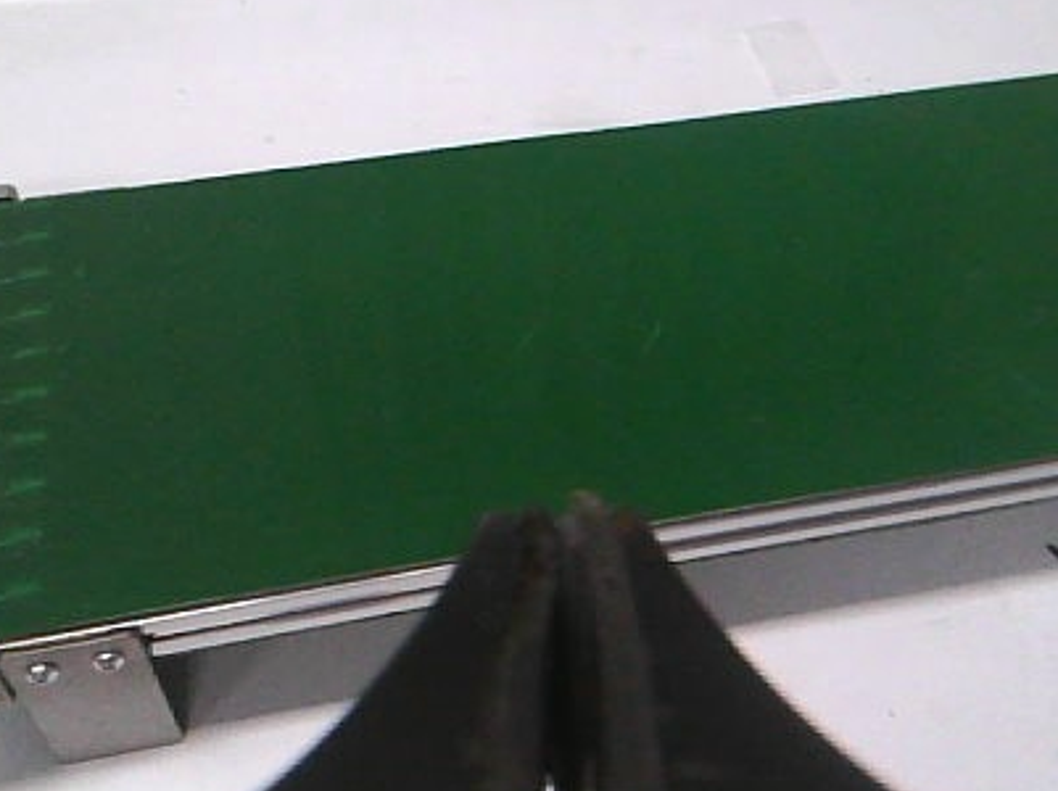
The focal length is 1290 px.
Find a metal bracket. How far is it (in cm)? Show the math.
Position in the image: (93, 694)
Endpoints: (23, 707), (155, 681)
Span in pixels = sqrt((155 - 23)^2 + (707 - 681)^2) = 135 px
True span ≈ 3.3 cm
Depth = focal length * true span / span in pixels = 1290 * 3.3 / 135 = 31.5 cm
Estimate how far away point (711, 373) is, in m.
0.37
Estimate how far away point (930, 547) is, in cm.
41.9
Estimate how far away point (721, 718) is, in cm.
8.1
